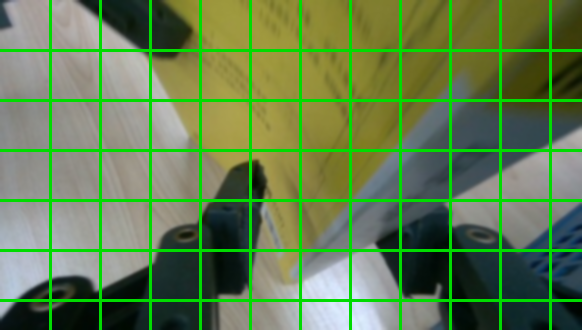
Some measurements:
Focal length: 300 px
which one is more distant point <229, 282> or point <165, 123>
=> point <165, 123>
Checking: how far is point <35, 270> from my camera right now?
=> about 20 centimeters
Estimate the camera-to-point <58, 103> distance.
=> about 26 centimeters
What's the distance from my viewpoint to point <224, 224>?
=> about 7 centimeters
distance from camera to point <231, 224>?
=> about 7 centimeters
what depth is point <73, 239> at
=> about 21 centimeters
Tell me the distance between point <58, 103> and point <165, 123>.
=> about 10 centimeters
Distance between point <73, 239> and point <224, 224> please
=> about 20 centimeters
